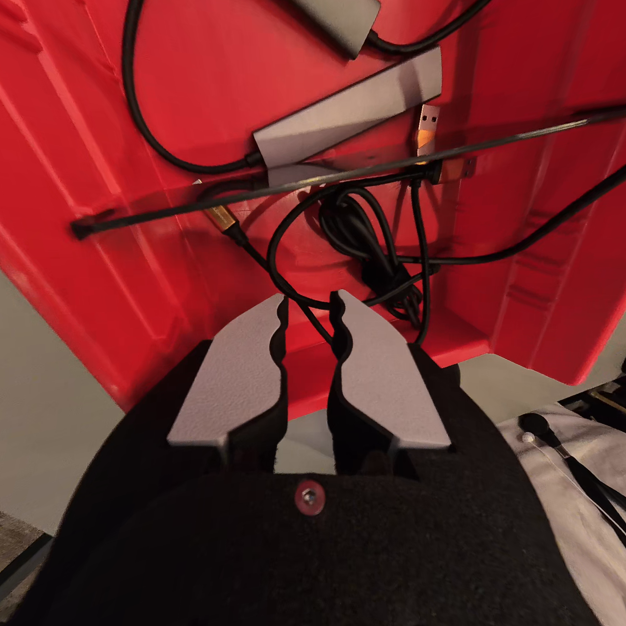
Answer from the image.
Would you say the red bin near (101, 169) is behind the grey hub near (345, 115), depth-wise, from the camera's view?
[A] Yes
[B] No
B
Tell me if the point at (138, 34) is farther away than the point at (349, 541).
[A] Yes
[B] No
A
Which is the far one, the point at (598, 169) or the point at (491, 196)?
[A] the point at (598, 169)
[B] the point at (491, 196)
B
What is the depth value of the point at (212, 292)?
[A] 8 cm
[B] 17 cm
B
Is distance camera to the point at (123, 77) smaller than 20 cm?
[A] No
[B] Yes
B
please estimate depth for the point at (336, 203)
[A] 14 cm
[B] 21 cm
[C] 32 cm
A
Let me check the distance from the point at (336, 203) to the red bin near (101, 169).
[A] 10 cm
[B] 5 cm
A
